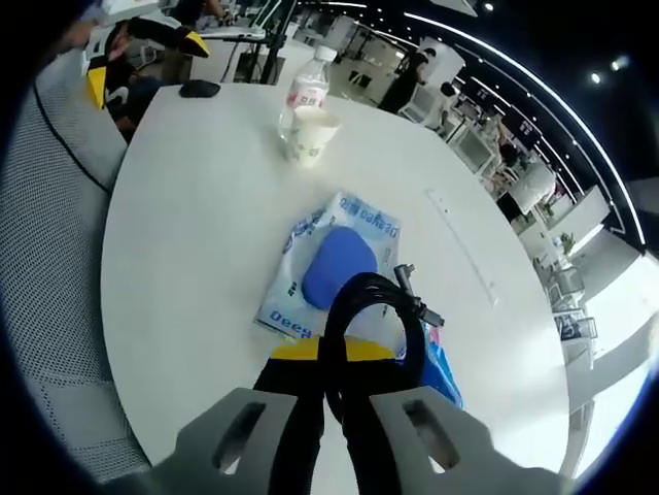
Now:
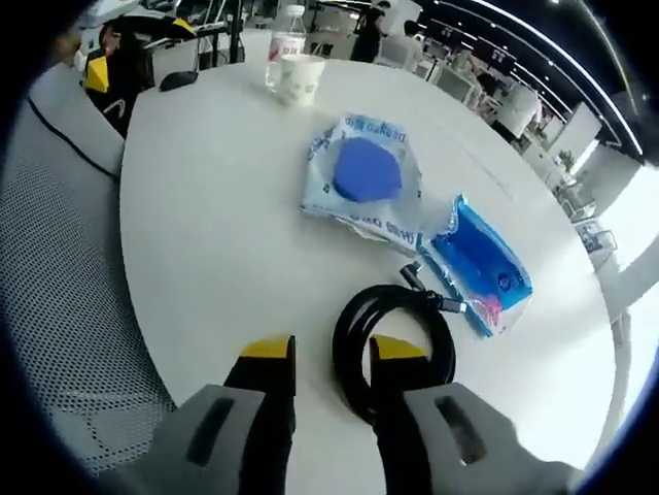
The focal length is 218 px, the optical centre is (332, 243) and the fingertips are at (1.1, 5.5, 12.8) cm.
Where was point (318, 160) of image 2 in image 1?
[294, 252]
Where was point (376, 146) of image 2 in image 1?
[361, 242]
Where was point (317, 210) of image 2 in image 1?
[271, 323]
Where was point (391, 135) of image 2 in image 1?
[384, 228]
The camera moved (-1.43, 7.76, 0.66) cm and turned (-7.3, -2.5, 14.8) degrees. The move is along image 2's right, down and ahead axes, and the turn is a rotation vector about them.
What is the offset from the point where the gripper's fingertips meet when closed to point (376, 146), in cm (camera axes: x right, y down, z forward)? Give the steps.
Match in image 1: (361, 242)
Lens distortion: too large to triangulate
Depth by eye ≈ 25.2 cm
Right of the camera ≈ 5.5 cm
Down from the camera ≈ -12.2 cm
Offset = (right, down, depth) − fingertips = (5.5, -12.2, 25.2) − (1.1, 5.5, 12.8) = (4.4, -17.7, 12.4) cm
Is that point where the fingertips would close? no
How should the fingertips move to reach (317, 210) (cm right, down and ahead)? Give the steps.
Match in image 1: (271, 323)
Lens distortion: small
Corrected for the turn = (271, 323) rotated by (7.3, 2.5, -14.8) degrees = (301, 303)
Disparity in y = 303 − 210 = 93 px
Pixels from centre = 303 − 243 = 60 px
Depth = (focal length × move down − pixels from centre × move ahead) ÷ disparity = (218 × 7.76 − 60 × 0.66) ÷ 93 = (1691.68 − 39.6) ÷ 93 = 1652.08 ÷ 93 = 17.8 cm
Right of the camera = (x − centre x) × depth ÷ focal length = (317 − 332) × 17.8 ÷ 218 = -1.2 cm
Down from the camera = (y − centre y) × depth ÷ focal length = (210 − 243) × 17.8 ÷ 218 = -2.7 cm
Offset = (right, down, depth) − fingertips = (-1.2, -2.7, 17.8) − (1.1, 5.5, 12.8) = (-2.3, -8.2, 5.0) cm
Is that point where the fingertips would close? no
